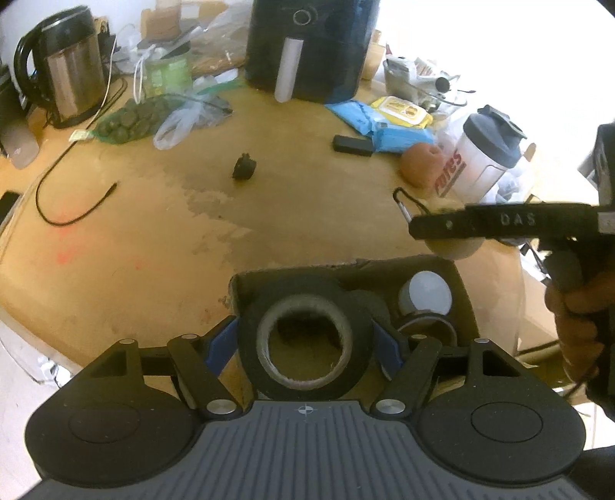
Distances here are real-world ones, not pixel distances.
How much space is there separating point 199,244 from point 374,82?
2.194 feet

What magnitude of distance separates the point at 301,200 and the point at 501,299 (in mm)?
348

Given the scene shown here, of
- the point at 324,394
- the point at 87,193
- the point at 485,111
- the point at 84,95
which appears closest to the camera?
the point at 324,394

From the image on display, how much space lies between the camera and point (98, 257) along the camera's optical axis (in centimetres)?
29.4

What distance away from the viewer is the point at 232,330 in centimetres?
13.0

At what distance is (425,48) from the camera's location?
60.4 centimetres

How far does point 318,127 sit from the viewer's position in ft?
1.623

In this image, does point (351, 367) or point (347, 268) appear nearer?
point (351, 367)

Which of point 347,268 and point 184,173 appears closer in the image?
point 347,268

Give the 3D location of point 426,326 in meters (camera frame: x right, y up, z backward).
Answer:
(0.122, -0.070, -0.262)

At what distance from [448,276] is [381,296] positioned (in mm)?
80

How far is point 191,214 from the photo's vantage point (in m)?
0.351

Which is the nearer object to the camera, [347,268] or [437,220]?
[437,220]

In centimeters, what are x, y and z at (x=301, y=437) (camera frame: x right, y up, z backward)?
(-0.1, -3.8, -5.1)

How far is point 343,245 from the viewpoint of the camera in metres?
0.365

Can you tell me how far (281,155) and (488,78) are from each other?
2.314ft

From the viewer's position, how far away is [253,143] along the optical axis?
0.442 m

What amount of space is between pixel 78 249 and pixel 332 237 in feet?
1.132

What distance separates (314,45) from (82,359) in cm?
60.4

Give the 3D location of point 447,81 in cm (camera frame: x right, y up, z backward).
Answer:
(26.0, 31.8, -40.2)

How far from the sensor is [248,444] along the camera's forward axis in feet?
0.159

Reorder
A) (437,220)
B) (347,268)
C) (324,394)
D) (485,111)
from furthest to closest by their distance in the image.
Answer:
(485,111)
(347,268)
(437,220)
(324,394)

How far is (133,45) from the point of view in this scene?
1.657 ft
